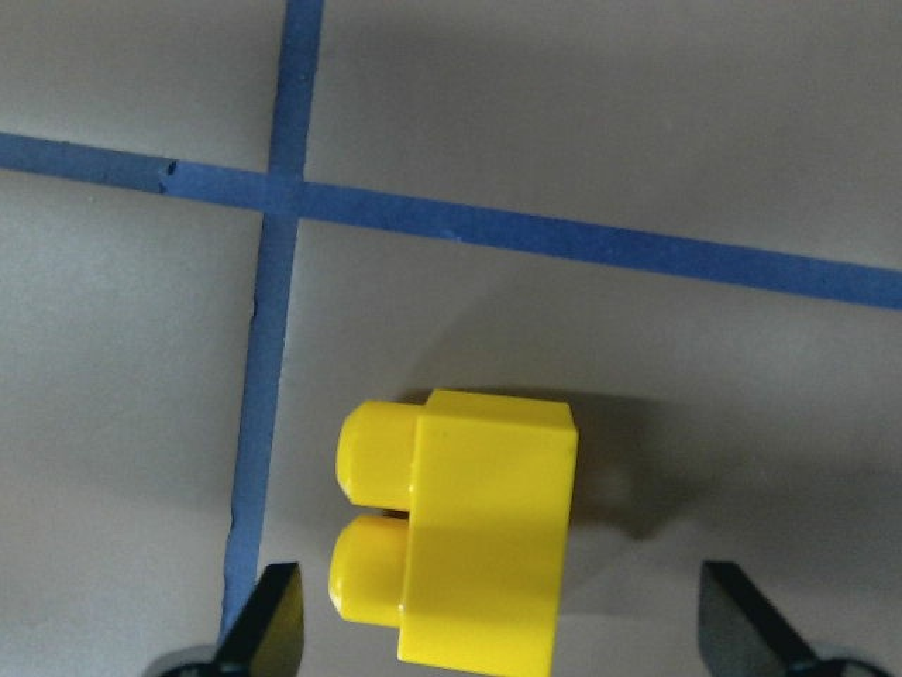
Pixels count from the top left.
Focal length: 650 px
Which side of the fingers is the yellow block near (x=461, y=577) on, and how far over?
Left 1.1 cm.

